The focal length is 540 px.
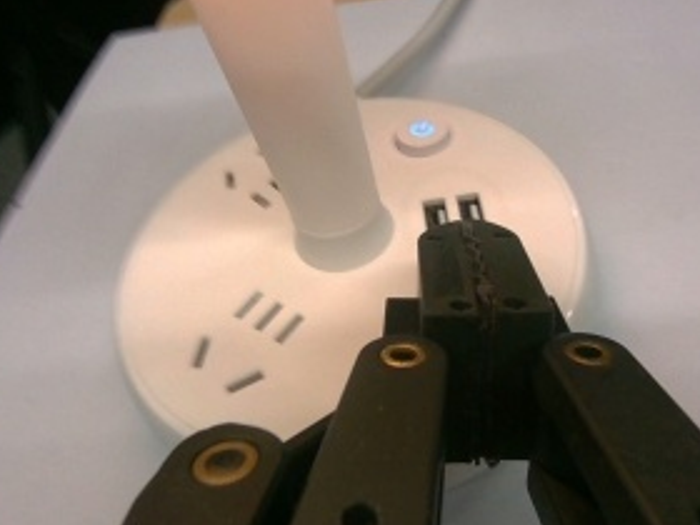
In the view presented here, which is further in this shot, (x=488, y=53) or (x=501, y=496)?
(x=488, y=53)

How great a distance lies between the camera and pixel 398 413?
2.46 inches

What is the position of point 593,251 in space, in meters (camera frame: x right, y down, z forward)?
(0.072, -0.003, 0.152)

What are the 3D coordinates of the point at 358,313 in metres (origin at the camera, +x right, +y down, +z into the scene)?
(0.002, 0.011, 0.121)

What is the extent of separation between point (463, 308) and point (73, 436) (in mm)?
124

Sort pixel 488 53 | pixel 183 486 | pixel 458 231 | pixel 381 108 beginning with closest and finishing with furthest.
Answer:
pixel 183 486
pixel 458 231
pixel 381 108
pixel 488 53

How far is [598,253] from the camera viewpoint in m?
0.152

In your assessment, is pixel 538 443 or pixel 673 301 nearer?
pixel 538 443

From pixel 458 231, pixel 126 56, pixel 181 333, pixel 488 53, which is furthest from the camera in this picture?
pixel 126 56

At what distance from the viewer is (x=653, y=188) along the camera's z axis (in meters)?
0.161

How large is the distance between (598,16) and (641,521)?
0.240m

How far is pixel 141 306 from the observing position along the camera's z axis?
14.1 cm

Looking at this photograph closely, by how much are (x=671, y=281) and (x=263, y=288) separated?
0.357 ft

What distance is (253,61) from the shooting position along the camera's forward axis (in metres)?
0.093

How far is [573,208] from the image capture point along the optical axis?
0.417 ft

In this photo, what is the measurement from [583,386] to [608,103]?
0.530 feet

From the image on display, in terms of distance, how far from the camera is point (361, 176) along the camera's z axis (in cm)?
11.8

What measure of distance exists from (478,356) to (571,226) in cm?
6.2

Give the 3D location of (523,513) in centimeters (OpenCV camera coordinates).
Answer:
(3.8, 5.5, 11.5)

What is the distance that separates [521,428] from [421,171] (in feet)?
0.273

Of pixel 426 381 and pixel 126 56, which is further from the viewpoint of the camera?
pixel 126 56

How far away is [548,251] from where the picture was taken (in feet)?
0.397

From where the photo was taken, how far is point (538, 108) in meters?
0.197
